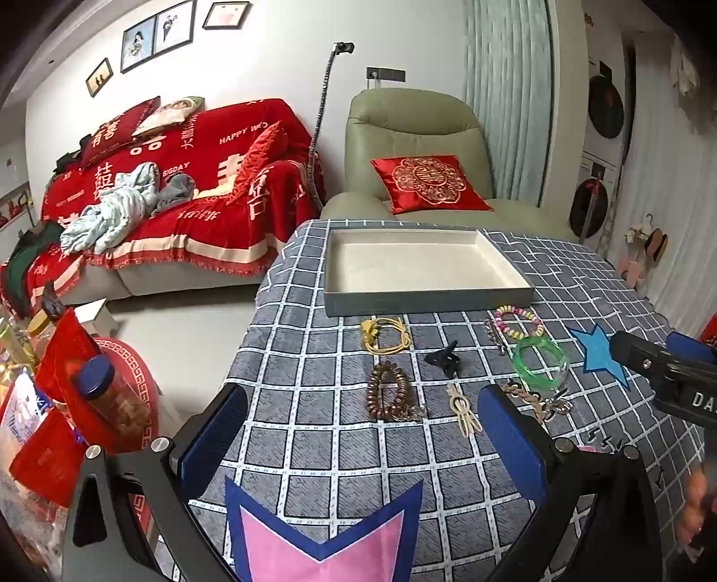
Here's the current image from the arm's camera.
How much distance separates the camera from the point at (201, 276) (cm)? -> 105.4 cm
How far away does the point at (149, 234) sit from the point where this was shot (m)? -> 0.911 m
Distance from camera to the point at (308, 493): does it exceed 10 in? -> no
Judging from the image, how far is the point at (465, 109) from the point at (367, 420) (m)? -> 1.635 m
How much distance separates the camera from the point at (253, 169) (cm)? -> 98.0 cm
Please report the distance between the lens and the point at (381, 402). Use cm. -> 24.2 cm
